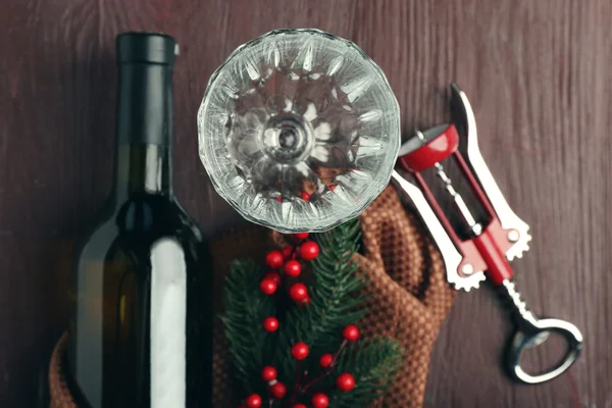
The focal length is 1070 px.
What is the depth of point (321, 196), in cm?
55.0
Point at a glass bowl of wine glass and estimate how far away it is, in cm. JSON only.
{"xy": [298, 131], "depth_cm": 56.1}
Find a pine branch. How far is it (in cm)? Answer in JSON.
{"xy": [324, 302], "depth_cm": 54.6}
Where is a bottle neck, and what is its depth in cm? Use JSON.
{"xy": [144, 131], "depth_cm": 52.4}
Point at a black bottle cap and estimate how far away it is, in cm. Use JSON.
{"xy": [146, 48], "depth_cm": 52.3}
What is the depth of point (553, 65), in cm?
61.0
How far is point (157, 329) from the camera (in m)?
0.53
